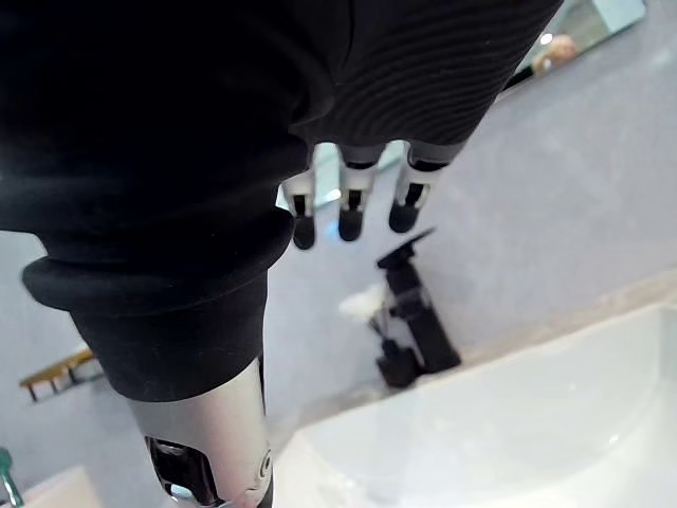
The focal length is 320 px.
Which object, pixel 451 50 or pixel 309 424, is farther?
pixel 309 424

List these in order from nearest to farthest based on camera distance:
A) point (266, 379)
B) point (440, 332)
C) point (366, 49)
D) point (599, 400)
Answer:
point (366, 49) < point (599, 400) < point (440, 332) < point (266, 379)

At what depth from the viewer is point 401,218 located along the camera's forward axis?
172mm

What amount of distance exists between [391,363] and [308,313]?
0.542ft

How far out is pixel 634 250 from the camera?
1.275ft

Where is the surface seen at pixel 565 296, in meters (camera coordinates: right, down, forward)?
(0.303, 0.039, 0.414)

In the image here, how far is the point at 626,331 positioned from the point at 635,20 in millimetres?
362

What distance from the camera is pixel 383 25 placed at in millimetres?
58

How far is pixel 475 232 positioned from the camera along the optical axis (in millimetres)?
443

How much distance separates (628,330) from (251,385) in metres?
0.383

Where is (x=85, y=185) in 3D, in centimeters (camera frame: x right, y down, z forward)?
(-3.4, -1.1, 4.3)

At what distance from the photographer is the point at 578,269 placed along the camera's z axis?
40.9 cm

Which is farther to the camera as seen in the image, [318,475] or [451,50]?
[318,475]

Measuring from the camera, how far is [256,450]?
3.18 inches

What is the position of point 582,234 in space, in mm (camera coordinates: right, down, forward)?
(321, -42, 407)

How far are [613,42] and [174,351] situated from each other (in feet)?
1.866

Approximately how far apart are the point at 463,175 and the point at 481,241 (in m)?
0.096

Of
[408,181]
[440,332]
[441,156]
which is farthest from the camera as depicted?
[440,332]

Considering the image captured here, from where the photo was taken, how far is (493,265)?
439 mm

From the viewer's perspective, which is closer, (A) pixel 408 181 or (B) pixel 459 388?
(A) pixel 408 181

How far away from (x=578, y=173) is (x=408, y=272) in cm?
25.0

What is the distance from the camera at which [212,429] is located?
0.070 m

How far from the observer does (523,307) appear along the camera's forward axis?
1.411ft
